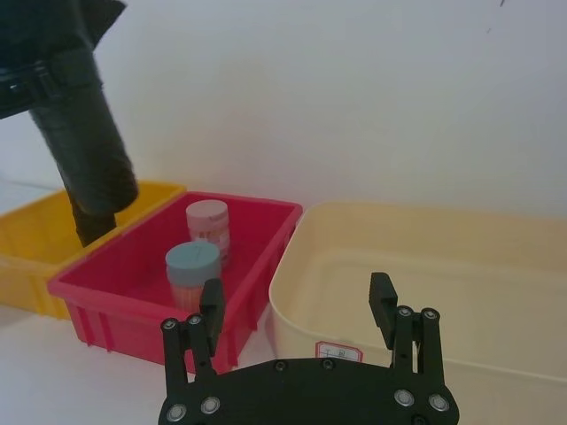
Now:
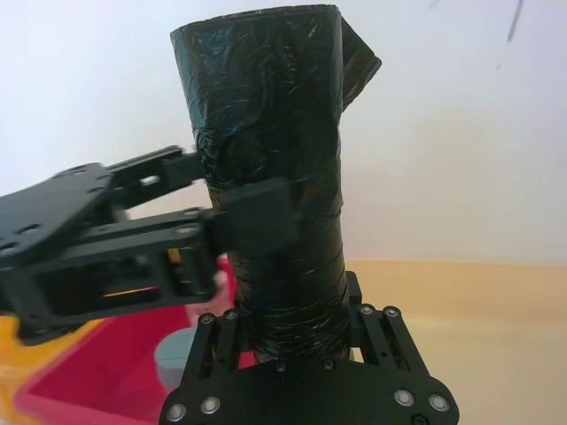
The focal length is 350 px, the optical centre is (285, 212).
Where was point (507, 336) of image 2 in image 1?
[468, 273]
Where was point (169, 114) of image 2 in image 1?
[178, 54]
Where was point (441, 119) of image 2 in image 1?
[432, 75]
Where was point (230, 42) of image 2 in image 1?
moved
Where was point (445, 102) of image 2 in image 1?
[437, 59]
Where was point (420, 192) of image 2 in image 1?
[407, 143]
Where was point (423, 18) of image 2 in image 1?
out of view
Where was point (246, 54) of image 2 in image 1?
moved
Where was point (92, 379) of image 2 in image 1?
[108, 282]
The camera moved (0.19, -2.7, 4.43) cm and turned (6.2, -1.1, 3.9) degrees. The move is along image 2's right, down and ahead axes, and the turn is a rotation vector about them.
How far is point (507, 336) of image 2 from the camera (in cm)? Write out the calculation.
Same point in image 1: (468, 273)
Lens distortion: small
With the camera's turn undone = (468, 273) rotated by (-6.2, 1.1, -3.9) degrees = (486, 300)
Shift in y = 300 − 336 = -36 px
Pixels from centre = 300 − 212 = 88 px
Depth = (focal length × move down − pixels from centre × move ahead) / shift = (350 × (-2.7) − 88 × 4.43) / (-36) = (-945 − 389.84) / (-36) = -1334.84 / (-36) = 37.1 cm
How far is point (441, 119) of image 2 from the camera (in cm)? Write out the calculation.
Same point in image 1: (432, 75)
Lens distortion: small
With the camera's turn undone = (432, 75) rotated by (-6.2, 1.1, -3.9) degrees = (426, 107)
Shift in x = 426 − 441 = -15 px
Pixels from centre = 426 − 285 = 141 px
Depth = (focal length × move right − pixels from centre × move ahead) / shift = (350 × 0.19 − 141 × 4.43) / (-15) = (66.5 − 624.63) / (-15) = -558.13 / (-15) = 37.2 cm
